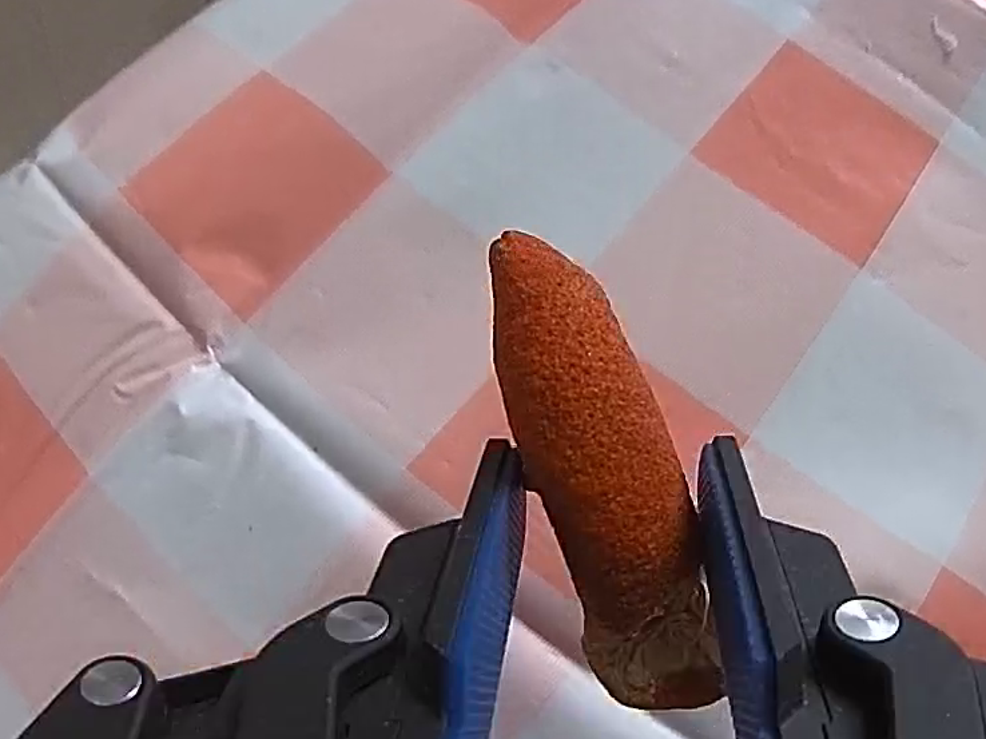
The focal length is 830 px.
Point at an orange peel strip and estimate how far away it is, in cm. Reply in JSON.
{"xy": [583, 410], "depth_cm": 10.9}
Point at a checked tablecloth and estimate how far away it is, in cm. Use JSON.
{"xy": [897, 210], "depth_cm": 21.8}
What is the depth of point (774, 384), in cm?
19.2
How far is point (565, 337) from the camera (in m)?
0.113
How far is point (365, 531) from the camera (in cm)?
16.5
